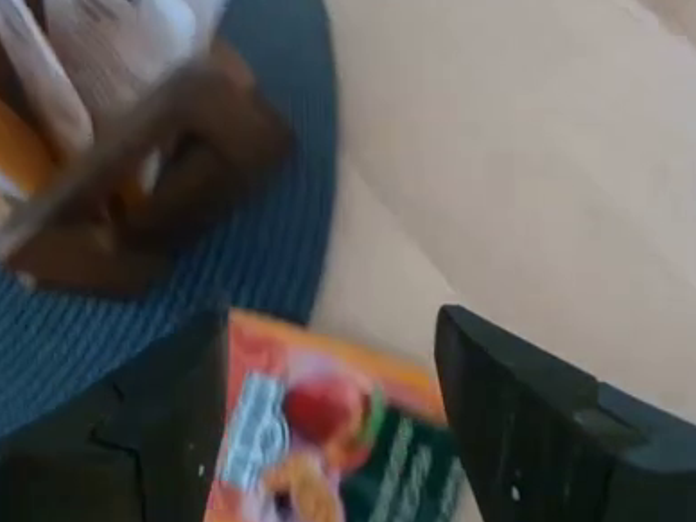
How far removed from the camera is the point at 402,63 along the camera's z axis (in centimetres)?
18.6

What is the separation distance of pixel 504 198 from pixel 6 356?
17.2 centimetres

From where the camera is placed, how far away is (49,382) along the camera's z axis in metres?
0.186

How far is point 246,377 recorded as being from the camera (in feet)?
0.555

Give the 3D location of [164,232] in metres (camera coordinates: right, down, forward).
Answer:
(-0.055, -0.009, 0.169)

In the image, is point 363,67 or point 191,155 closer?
point 191,155

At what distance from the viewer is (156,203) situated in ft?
0.505

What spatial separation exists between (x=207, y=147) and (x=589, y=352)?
11.4 cm

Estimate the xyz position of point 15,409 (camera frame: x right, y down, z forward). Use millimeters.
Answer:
(-112, 50, 187)

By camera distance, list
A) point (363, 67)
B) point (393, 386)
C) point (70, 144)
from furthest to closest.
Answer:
point (363, 67) > point (393, 386) > point (70, 144)

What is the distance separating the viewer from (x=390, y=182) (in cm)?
18.0

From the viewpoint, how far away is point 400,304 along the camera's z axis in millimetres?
173

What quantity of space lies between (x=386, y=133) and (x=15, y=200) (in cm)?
10.8

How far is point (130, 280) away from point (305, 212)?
0.191ft

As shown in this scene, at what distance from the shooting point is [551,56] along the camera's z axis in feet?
0.581

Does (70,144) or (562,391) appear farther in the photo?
(70,144)

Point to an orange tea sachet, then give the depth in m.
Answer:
[329, 458], 0.164 m

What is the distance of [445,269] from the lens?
0.172m
